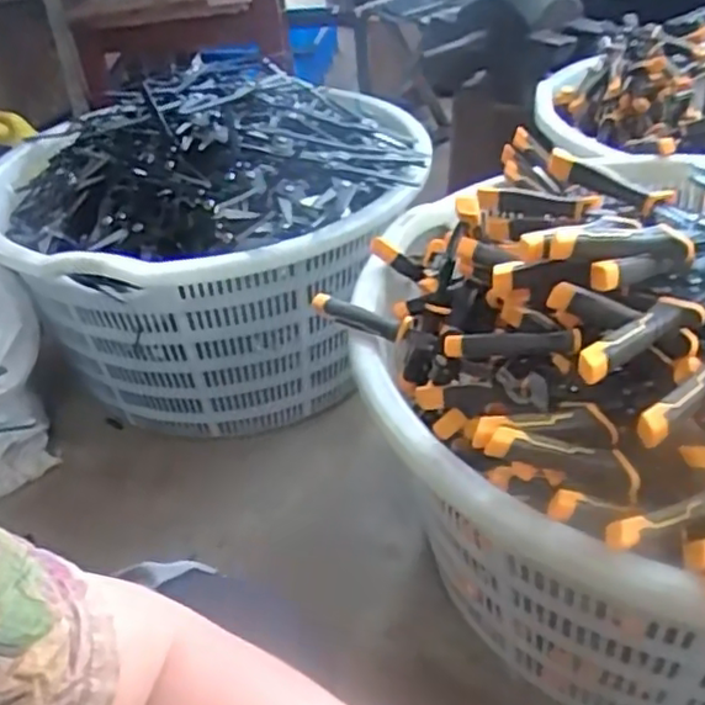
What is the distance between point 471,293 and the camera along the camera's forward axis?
2.473ft

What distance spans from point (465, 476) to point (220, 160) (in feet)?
1.98

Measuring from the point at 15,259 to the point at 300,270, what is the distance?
0.34 metres

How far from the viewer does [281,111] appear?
1.11 metres

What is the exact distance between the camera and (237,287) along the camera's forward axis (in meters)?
0.89

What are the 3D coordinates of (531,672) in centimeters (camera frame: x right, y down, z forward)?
(16.5, 29.4, 70.4)

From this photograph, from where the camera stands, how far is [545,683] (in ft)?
2.29

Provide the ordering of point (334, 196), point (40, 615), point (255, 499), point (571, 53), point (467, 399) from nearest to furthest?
point (40, 615)
point (467, 399)
point (334, 196)
point (255, 499)
point (571, 53)

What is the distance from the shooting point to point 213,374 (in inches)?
38.88

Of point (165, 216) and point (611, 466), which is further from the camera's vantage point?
point (165, 216)

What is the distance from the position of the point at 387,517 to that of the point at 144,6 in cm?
124.4

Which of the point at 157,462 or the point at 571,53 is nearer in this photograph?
the point at 157,462

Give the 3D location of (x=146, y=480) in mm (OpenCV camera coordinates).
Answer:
(-290, 179, 1064)

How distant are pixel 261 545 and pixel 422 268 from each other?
429mm

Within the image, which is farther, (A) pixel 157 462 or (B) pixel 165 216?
(A) pixel 157 462

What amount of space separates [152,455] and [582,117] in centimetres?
86.2

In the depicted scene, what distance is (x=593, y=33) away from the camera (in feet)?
4.76

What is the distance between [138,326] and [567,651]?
599 mm

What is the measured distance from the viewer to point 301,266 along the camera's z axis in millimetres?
917

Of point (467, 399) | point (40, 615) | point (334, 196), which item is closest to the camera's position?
point (40, 615)

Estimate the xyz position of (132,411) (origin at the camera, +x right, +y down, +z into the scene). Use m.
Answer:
(-0.309, 0.082, 1.064)

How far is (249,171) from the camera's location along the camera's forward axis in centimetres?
93.2

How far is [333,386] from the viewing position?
1.08 meters
